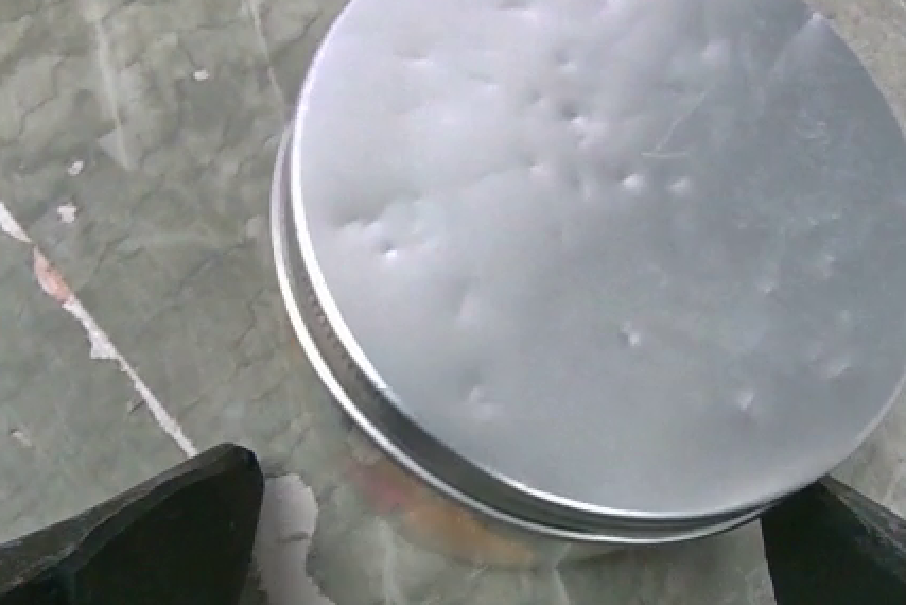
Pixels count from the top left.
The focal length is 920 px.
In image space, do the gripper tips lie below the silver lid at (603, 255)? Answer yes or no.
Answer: Yes
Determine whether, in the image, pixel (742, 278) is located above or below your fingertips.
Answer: Above
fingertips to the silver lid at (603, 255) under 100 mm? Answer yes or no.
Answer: Yes
